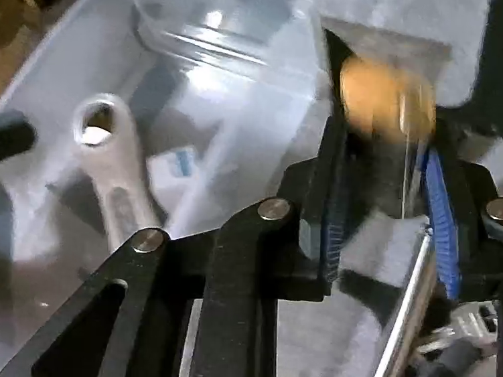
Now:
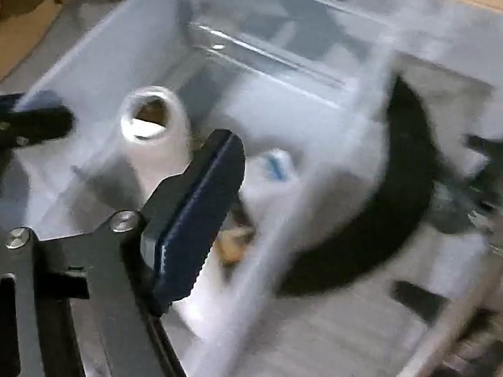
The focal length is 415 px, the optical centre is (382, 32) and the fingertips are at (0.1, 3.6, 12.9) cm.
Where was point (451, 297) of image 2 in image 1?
[404, 287]
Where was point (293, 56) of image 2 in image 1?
[234, 44]
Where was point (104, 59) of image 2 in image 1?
[57, 75]
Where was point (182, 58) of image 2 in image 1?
[136, 62]
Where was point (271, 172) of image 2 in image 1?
[177, 167]
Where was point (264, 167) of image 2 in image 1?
[171, 162]
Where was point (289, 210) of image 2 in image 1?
[185, 210]
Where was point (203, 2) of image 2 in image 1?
[145, 4]
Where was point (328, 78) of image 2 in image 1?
[272, 61]
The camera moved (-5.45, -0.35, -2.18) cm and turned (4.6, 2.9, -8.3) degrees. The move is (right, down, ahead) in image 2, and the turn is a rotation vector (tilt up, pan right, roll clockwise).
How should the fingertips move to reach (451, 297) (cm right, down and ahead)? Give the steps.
In image 1: (404, 287)
Lens distortion: too large to triangulate
Depth ~ 18.9 cm
Right of the camera ~ 3.7 cm
Down from the camera ~ 14.3 cm
Offset = (right, down, depth) - fingertips = (3.7, 14.3, 18.9) - (0.1, 3.6, 12.9) = (3.6, 10.7, 6.0) cm
Between the fingers? no
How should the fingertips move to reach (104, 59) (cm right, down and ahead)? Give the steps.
In image 1: (57, 75)
Lens distortion: too large to triangulate
Depth ~ 21.1 cm
Right of the camera ~ -17.0 cm
Down from the camera ~ 1.7 cm
Offset = (right, down, depth) - fingertips = (-17.0, 1.7, 21.1) - (0.1, 3.6, 12.9) = (-17.1, -1.9, 8.2) cm
Between the fingers? no
